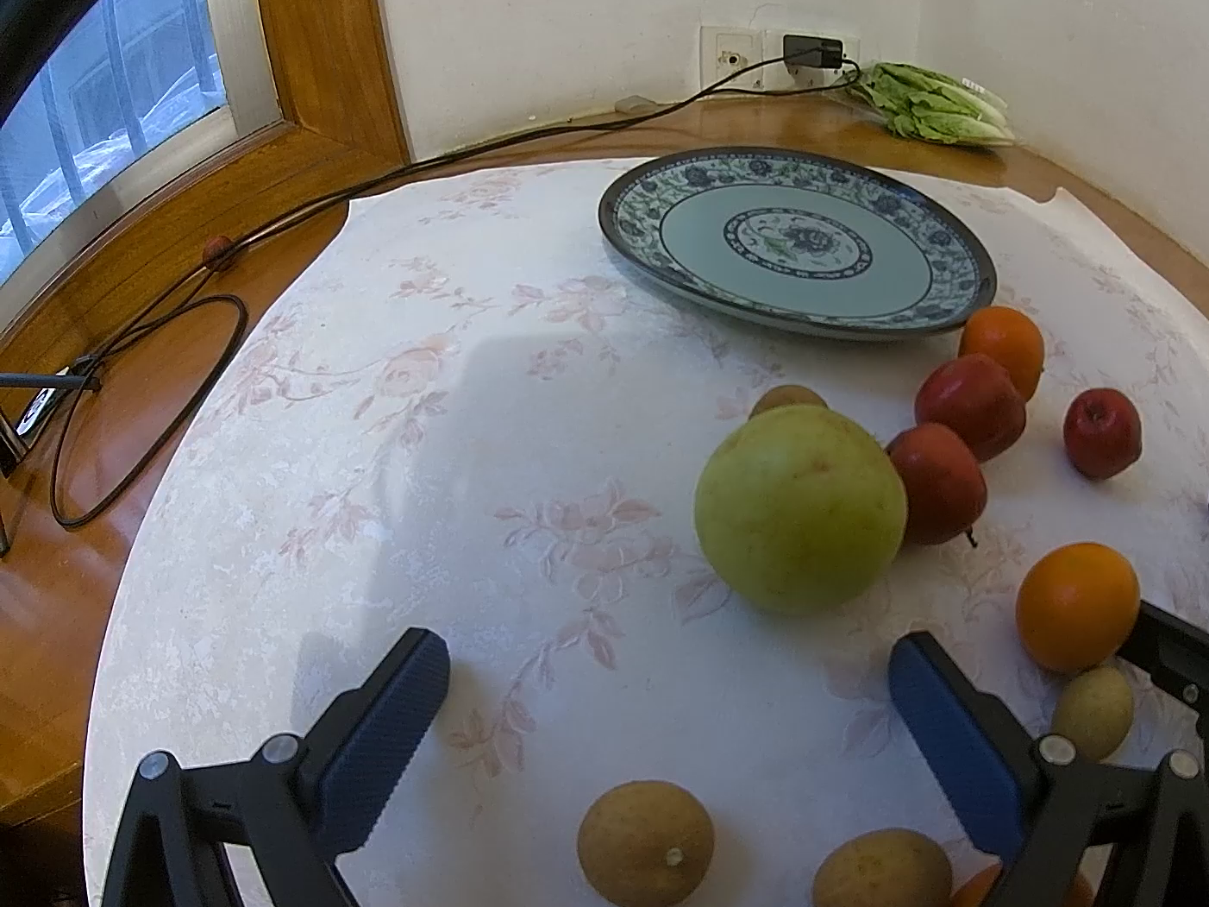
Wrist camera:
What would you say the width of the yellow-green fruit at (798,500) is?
Roughly 4.1 centimetres.
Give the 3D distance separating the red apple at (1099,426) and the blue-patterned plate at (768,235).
Roughly 16.4 centimetres.
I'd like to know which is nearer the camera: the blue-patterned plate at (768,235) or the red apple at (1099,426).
The red apple.
